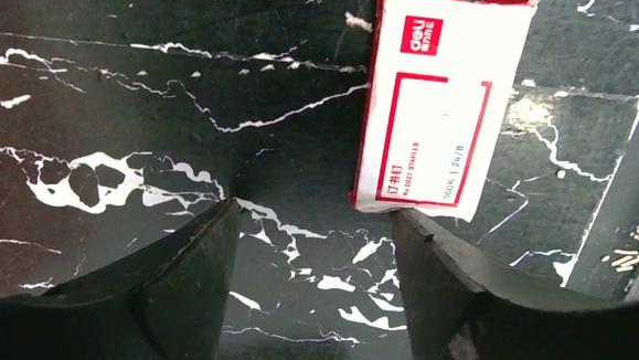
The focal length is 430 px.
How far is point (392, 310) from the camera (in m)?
0.174
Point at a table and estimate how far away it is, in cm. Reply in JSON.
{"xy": [130, 84], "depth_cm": 13.6}
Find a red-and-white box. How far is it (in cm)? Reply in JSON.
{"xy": [445, 101], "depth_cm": 12.2}
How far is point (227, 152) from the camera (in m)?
0.145
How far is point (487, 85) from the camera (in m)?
0.120
